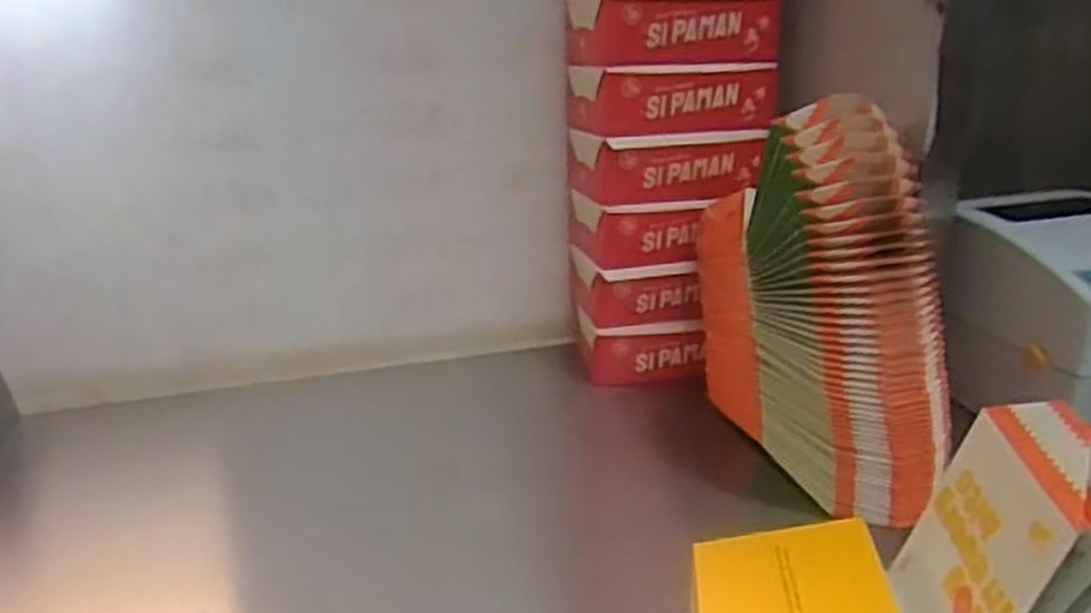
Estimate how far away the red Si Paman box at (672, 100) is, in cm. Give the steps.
Endpoints: (566, 100), (777, 96)
Physical size ≈ 20.7 cm
Size in the image = √((777 − 566)² + (100 − 96)²) = 211 px
Focal length ≈ 920 px
Depth = focal length × physical size ÷ size in the image = 920 × 20.7 ÷ 211 = 90.3 cm
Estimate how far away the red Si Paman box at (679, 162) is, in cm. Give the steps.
Endpoints: (566, 165), (760, 167)
Physical size ≈ 19.5 cm
Size in the image = √((760 − 566)² + (167 − 165)²) = 194 px
Depth = focal length × physical size ÷ size in the image = 920 × 19.5 ÷ 194 = 92.5 cm
